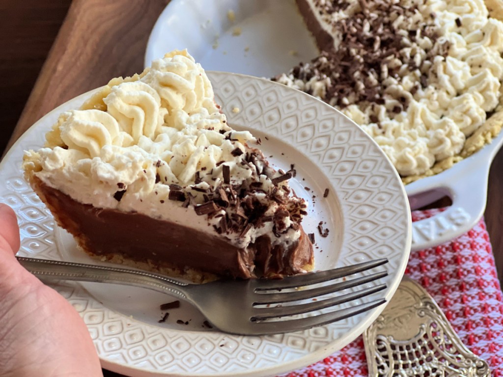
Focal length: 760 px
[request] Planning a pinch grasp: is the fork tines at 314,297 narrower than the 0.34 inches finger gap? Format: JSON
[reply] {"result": false}
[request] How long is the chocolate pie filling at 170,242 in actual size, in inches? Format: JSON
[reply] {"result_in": 4.6}
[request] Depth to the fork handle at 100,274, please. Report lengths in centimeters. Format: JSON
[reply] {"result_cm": 29.8}
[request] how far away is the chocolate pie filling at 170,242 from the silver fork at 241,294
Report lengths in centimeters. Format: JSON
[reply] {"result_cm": 3.8}
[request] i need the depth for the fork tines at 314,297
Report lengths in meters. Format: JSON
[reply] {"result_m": 0.298}
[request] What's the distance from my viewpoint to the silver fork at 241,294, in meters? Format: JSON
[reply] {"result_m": 0.303}
